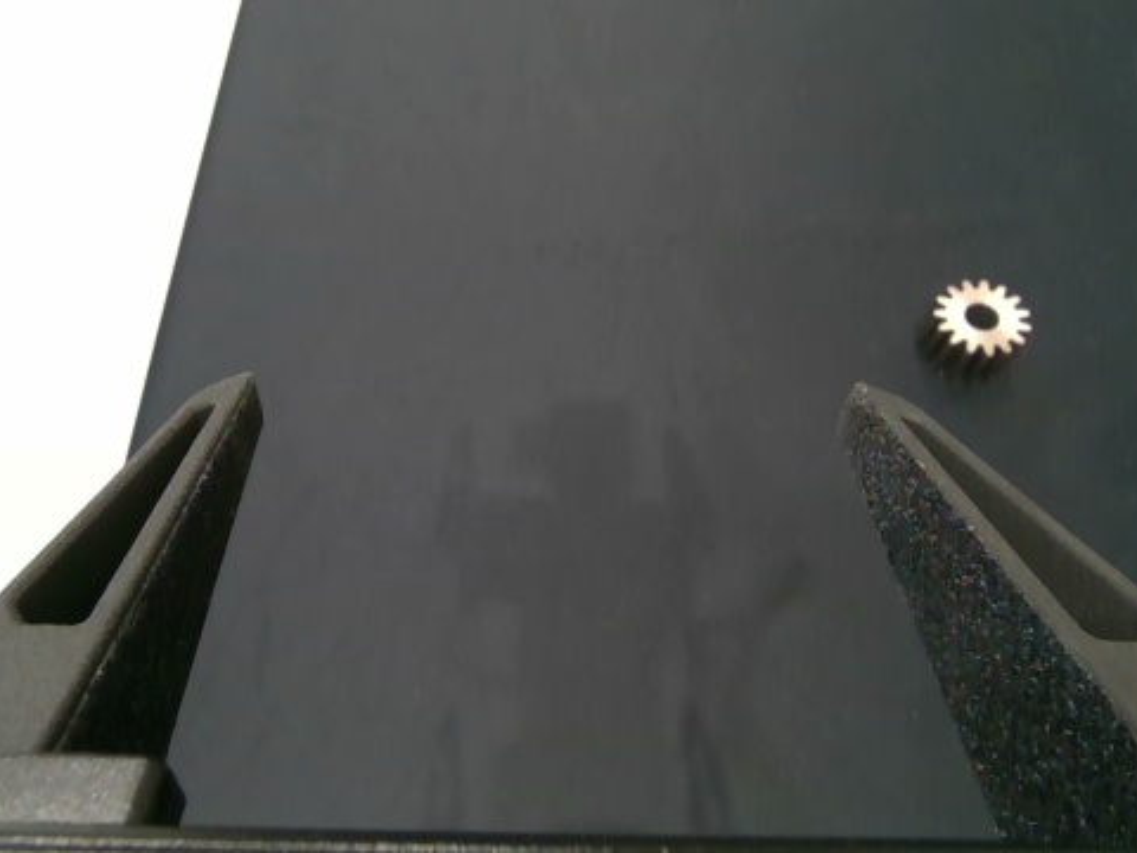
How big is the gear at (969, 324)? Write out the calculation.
Real span ≈ 4.0 cm
Endpoints: (938, 302), (1011, 354)
Span in pixels = √((1011 − 938)² + (354 − 302)²) = 90 px
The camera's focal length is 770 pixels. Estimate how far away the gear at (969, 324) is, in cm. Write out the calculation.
Distance from the camera = focal length × real span / span in pixels = 770 × 4.0 / 90 = 34.2 cm
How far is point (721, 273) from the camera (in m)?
0.427
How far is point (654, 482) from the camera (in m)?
0.380
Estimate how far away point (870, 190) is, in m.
0.438
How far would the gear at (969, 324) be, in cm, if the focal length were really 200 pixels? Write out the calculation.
Distance from the camera = focal length × real span / span in pixels = 200 × 4.0 / 90 = 8.9 cm
